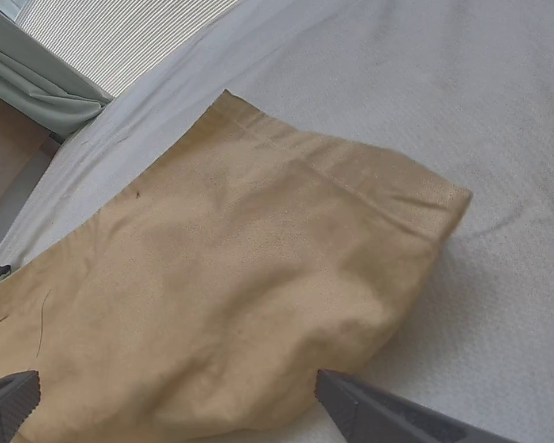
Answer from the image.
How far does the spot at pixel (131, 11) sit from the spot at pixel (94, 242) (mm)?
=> about 1137 mm
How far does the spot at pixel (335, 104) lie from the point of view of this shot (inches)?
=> about 8.3 in
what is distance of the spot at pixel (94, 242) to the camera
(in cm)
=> about 24.5 cm
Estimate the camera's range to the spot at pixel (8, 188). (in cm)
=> about 80.0 cm
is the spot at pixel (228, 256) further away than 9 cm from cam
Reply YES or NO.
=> YES
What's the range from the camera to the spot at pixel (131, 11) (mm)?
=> about 917 mm
